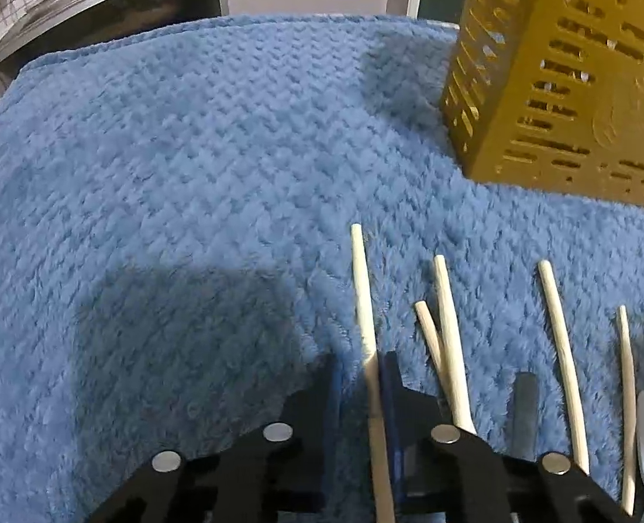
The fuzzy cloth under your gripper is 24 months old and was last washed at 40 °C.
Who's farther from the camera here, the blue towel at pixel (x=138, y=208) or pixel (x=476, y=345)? the blue towel at pixel (x=138, y=208)
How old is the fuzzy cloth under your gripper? It is 24 months old.
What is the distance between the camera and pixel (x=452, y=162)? 17.8 cm
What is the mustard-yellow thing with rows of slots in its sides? It looks like a plastic basket.
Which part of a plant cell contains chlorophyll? The chloroplasts
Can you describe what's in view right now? My black gripper is over a textured blue cloth with several thin pale wooden sticks on it, and a mustard-yellow slotted basket stands at the top right.
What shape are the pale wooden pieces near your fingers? They are long, thin and straight, like rods.
